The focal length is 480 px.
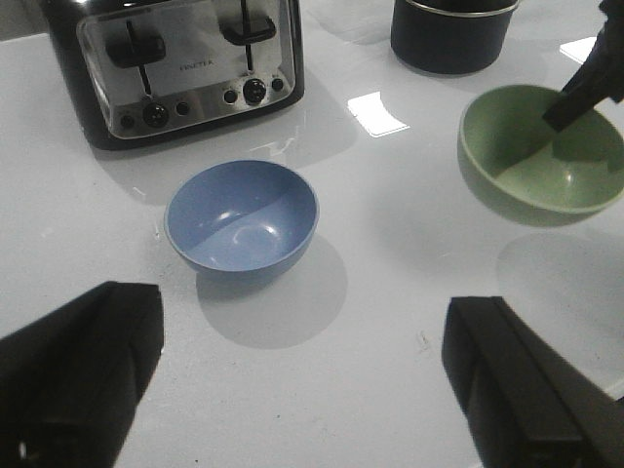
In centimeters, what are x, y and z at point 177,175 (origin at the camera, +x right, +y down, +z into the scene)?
(-15.1, -4.1, 53.6)

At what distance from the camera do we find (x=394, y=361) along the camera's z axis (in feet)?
1.265

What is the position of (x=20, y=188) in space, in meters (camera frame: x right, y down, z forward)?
(-0.315, -0.026, 0.521)

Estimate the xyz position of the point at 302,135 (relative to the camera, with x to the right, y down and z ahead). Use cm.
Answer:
(-1.2, -9.5, 58.6)

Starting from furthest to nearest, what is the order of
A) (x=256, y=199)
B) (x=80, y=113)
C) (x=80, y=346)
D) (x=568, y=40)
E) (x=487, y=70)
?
1. (x=568, y=40)
2. (x=487, y=70)
3. (x=80, y=113)
4. (x=256, y=199)
5. (x=80, y=346)

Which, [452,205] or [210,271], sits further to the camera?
[452,205]

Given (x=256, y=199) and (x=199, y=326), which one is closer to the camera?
(x=199, y=326)

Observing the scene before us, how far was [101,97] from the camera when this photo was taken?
1.615 feet

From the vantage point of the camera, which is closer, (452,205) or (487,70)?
(452,205)

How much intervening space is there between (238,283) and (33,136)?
36.3cm

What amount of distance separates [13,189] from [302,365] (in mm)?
373

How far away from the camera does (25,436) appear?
7.0 centimetres

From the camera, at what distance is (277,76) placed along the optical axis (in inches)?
22.37

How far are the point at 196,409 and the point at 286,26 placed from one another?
15.58 inches

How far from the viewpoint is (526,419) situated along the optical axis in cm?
7.4

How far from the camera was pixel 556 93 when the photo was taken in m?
0.400

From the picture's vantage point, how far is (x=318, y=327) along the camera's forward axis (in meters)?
0.407

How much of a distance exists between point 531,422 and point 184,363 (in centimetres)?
35.2

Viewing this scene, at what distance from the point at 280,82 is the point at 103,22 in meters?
0.200

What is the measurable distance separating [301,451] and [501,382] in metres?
0.297

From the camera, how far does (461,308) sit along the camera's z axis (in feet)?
0.336

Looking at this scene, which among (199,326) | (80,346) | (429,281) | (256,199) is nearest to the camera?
(80,346)

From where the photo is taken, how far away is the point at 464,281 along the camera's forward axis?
1.430ft
